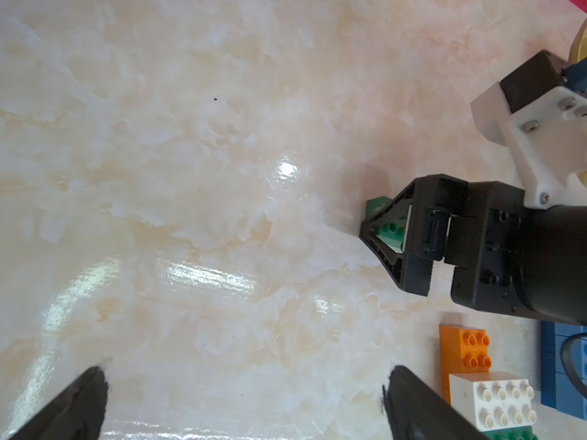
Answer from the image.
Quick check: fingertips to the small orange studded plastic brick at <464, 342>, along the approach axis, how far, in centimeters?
Around 11.1 cm to go.
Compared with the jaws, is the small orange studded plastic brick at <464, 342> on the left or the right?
My answer: right.
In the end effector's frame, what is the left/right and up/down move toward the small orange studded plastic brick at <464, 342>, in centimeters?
It's 17.9 cm to the right and 11.3 cm down.
